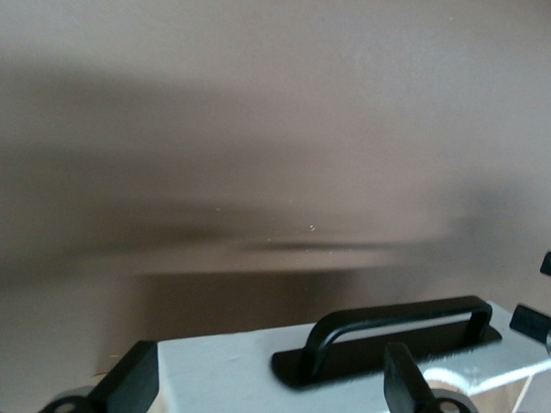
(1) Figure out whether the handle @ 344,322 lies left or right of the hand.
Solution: right
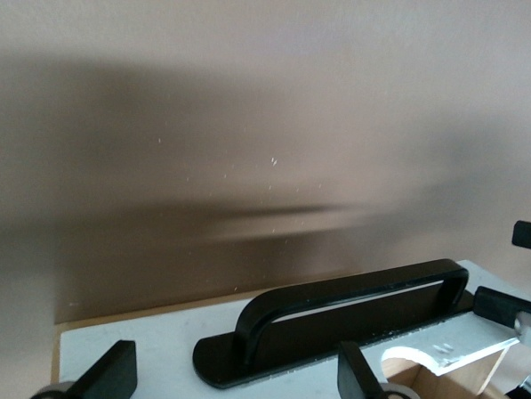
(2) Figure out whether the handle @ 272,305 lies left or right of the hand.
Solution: right
